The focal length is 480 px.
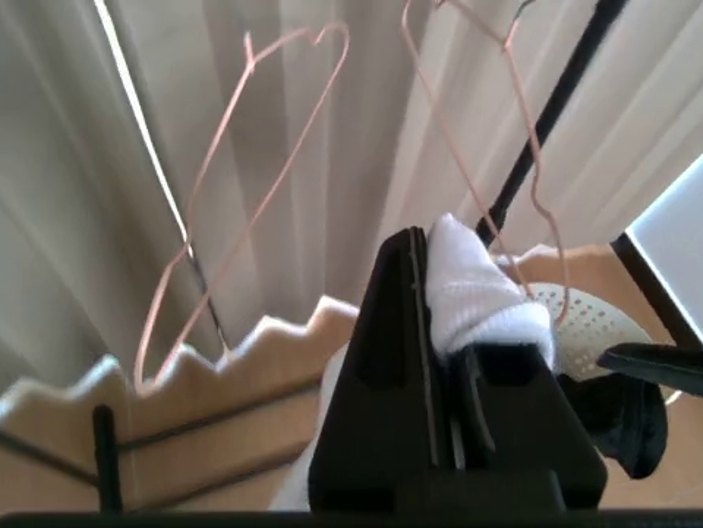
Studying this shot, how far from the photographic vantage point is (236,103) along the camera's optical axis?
758 millimetres

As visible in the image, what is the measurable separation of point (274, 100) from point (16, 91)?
0.325 m

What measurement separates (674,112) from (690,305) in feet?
2.311

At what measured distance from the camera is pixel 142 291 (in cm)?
108.5

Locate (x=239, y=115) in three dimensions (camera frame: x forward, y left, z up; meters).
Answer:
(0.779, 0.175, 0.236)

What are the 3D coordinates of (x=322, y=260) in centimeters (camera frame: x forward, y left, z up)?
(126.0, 6.9, 0.9)

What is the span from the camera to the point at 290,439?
4.238ft

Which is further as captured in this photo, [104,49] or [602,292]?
[602,292]

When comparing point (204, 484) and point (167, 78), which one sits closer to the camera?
point (167, 78)

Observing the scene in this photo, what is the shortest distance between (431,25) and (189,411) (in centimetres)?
110.9

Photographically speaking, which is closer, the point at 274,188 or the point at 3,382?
the point at 274,188

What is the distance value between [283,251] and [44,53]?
574 mm

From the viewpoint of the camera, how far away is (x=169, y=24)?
605 mm

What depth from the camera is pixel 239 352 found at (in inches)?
55.46

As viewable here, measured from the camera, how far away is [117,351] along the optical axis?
1.160 m

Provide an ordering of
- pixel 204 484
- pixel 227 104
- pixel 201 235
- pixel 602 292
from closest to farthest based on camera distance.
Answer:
pixel 227 104, pixel 201 235, pixel 204 484, pixel 602 292

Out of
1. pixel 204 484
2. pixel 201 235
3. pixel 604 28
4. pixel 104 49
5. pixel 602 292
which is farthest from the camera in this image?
pixel 602 292

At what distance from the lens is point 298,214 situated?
0.982 metres

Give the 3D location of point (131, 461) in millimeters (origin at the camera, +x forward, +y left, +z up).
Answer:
(1242, 547, -494)

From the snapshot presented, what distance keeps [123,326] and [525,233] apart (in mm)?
1116

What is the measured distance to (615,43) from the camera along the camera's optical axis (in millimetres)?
834

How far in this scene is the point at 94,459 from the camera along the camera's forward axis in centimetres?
123.6

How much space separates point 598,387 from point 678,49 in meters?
0.764
